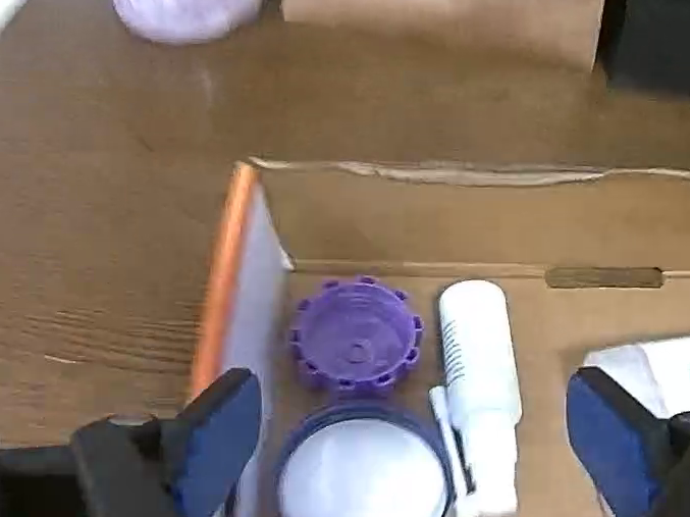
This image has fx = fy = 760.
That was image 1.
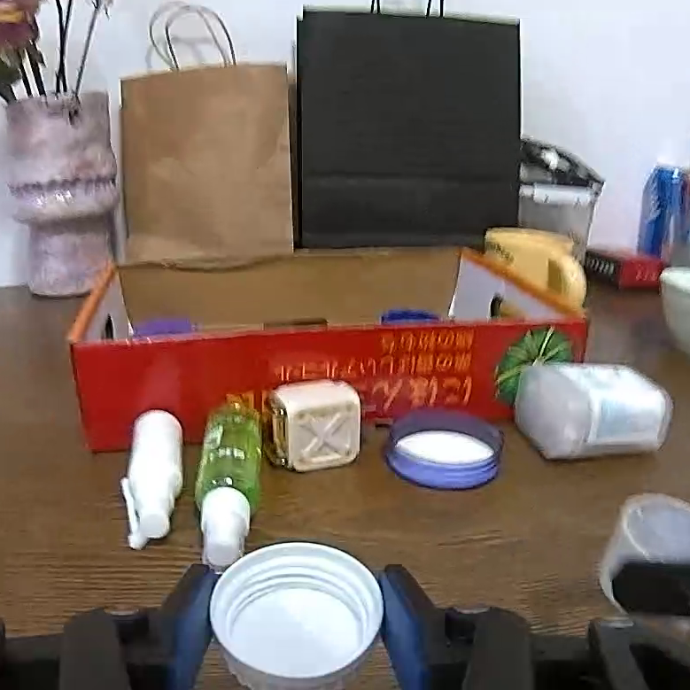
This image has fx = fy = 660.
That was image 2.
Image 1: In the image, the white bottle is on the right.
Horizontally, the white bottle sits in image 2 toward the left.
